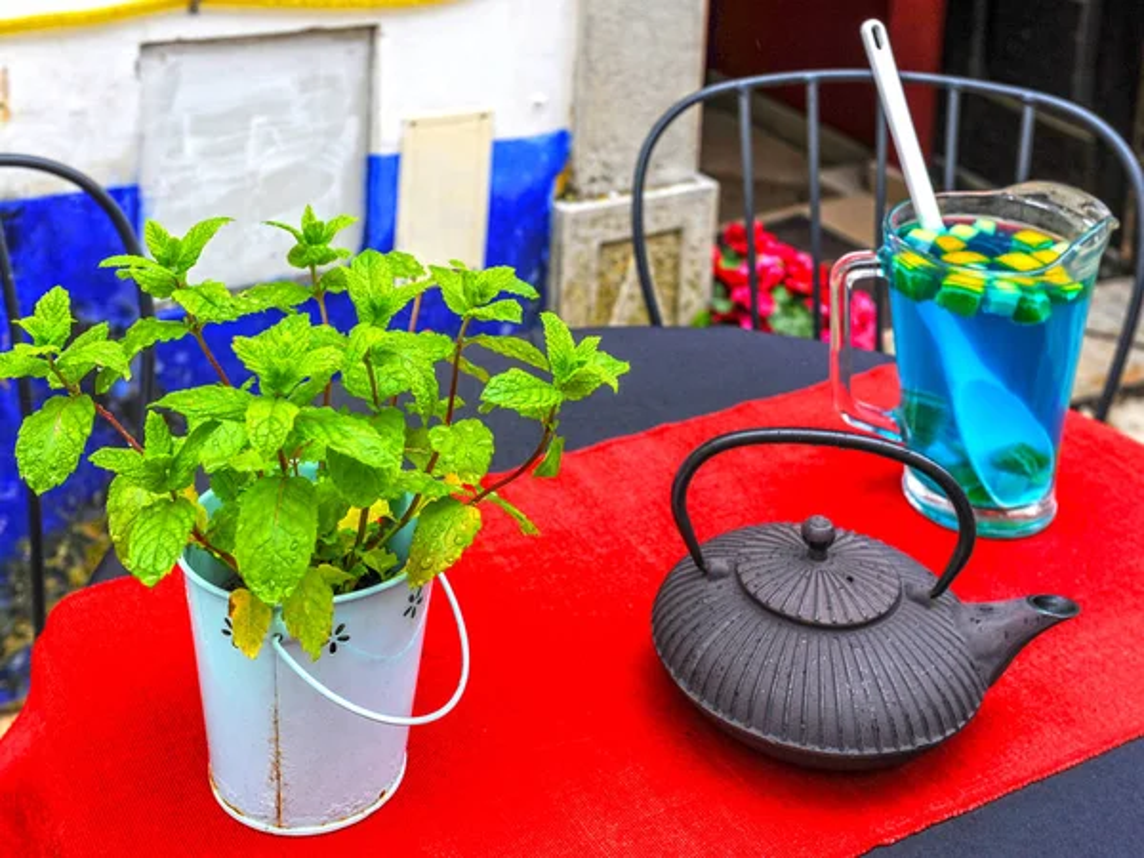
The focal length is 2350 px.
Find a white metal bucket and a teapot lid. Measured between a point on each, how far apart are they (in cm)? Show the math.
White metal bucket: pixel (309, 706), depth ≈ 101.7 cm
Teapot lid: pixel (820, 572), depth ≈ 110.1 cm
Difference in the image plane ≈ 23.6 cm
Depth difference = 110.1 - 101.7 = 8.4 cm
Distance = √(difference in the image plane² + depth difference²) = √(23.6² + 8.4²) = 25.1 cm
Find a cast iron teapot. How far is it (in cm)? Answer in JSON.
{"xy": [832, 628], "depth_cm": 107.9}
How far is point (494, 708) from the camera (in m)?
1.125
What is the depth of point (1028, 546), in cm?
126.2
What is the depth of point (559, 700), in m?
1.130
